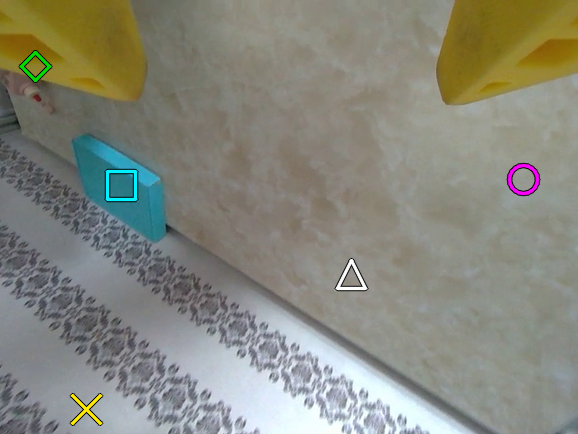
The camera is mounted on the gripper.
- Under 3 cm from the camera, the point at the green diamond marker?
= Nope.
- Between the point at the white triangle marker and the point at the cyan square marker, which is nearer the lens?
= point at the white triangle marker
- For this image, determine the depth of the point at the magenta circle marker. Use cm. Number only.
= 30.5
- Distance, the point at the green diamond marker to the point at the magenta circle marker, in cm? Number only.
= 34.4
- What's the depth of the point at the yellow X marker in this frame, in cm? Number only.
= 44.1
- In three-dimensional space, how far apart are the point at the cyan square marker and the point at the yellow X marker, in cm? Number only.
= 34.6
